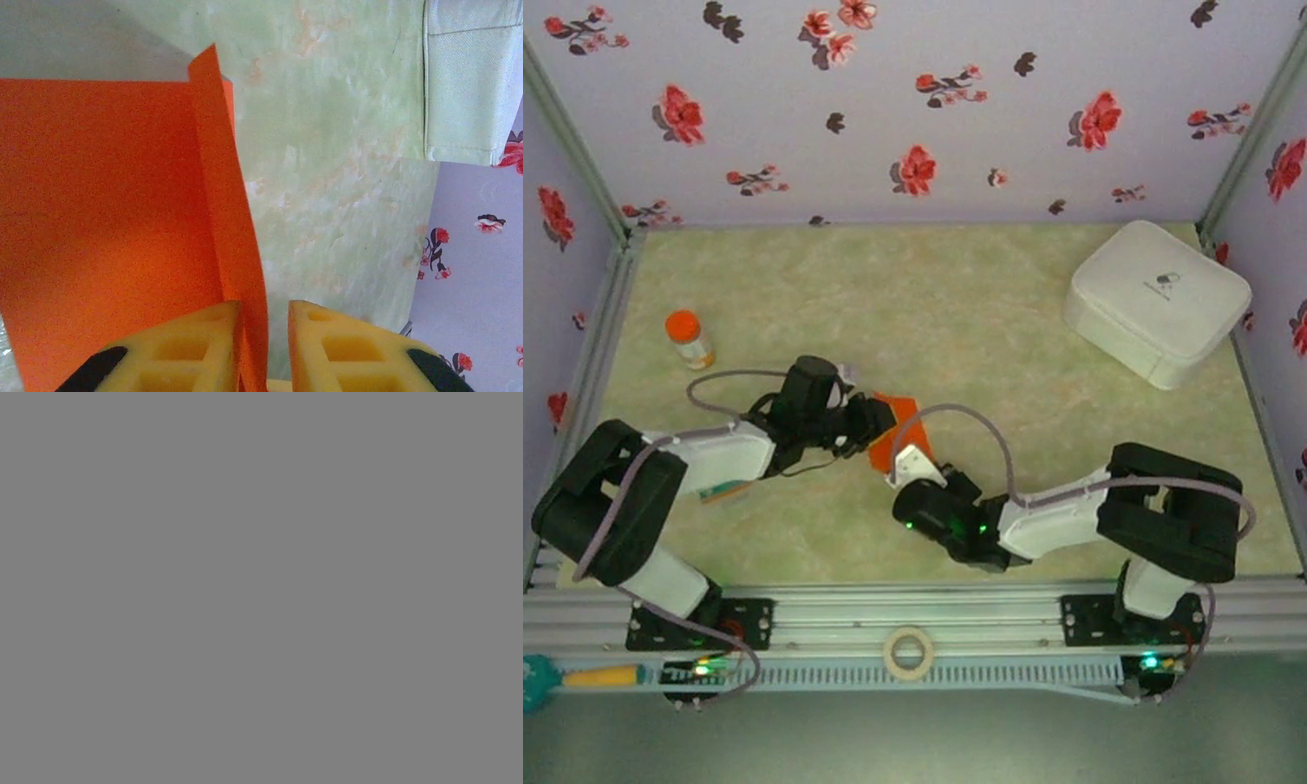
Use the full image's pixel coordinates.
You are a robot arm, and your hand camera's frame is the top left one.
<question>Does the white case at (x=470, y=82) lie on the left-hand or right-hand side of the gripper? Reply in plain English.</question>
<answer>Right, no doubt.</answer>
<question>I need the approach-axis distance from the fingertips to the white case at (x=470, y=82). Give it in centimetres. Reply in plain English.</question>
<answer>Approximately 32.2 centimeters.</answer>
